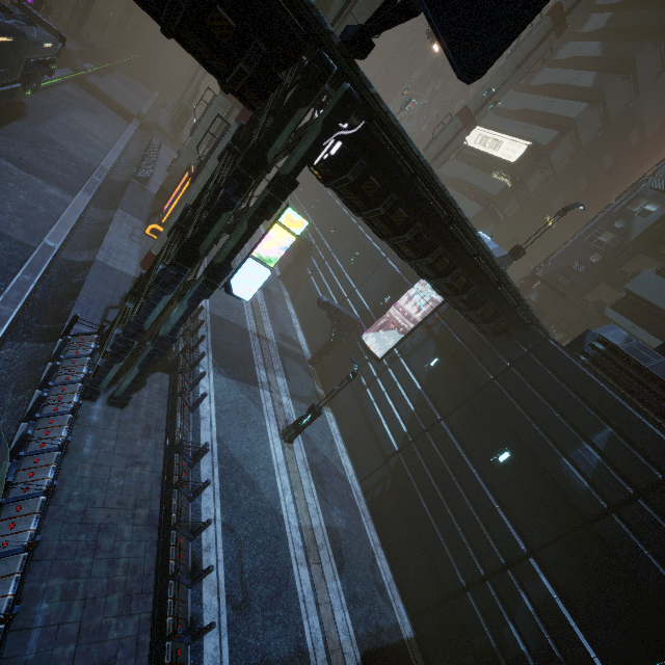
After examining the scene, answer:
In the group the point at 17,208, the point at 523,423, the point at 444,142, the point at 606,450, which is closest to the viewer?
the point at 606,450

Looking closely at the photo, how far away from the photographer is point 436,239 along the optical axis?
10805mm

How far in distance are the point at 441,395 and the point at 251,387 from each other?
986 cm

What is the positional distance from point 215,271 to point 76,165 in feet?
74.0

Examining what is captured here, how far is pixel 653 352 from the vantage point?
12.6 meters

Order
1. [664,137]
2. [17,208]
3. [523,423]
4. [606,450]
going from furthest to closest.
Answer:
[664,137], [17,208], [523,423], [606,450]

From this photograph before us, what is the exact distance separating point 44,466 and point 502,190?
39566mm

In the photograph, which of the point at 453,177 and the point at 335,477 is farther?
the point at 453,177

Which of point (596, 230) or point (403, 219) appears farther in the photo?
point (596, 230)

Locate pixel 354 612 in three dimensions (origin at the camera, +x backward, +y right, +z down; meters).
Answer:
(-12.40, 0.83, 10.44)

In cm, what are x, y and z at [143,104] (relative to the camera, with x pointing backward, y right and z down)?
(-4944, -2804, -3391)

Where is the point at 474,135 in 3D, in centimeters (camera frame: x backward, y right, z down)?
(-3859, 1646, -2285)

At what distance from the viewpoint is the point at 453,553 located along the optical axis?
13.7m

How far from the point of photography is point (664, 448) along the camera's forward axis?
35.2 ft

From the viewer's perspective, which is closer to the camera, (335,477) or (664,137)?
(335,477)

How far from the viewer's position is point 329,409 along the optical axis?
2175 centimetres

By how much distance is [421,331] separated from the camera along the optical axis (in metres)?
19.4

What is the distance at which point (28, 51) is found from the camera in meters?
20.8

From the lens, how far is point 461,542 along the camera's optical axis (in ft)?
44.7

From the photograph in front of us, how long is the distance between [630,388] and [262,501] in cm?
1454

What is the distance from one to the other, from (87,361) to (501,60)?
2757 inches

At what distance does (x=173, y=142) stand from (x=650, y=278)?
48999 millimetres

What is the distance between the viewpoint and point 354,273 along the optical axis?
85.4 feet
